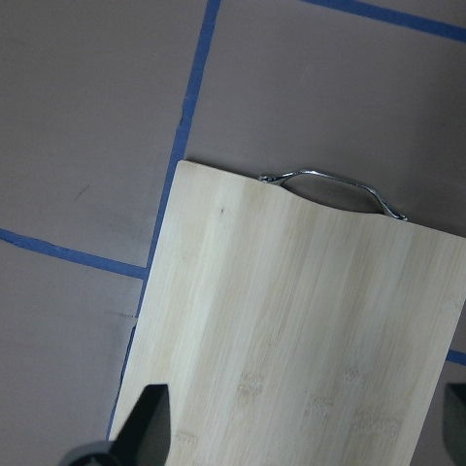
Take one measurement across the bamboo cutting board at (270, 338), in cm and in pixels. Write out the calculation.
Real span ≈ 23.7 cm
Edge pixels: (143, 303), (434, 384)
Span in the image = sqrt((434 - 143)^2 + (384 - 303)^2) = 302 px
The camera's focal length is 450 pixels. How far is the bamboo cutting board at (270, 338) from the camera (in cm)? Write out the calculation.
Distance = focal length * real span / span in the image = 450 * 23.7 / 302 = 35.3 cm
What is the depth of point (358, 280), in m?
0.344
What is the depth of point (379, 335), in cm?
34.8
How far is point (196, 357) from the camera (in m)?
0.357
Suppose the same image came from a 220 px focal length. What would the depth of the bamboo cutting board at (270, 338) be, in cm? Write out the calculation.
Distance = focal length * real span / span in the image = 220 * 23.7 / 302 = 17.3 cm
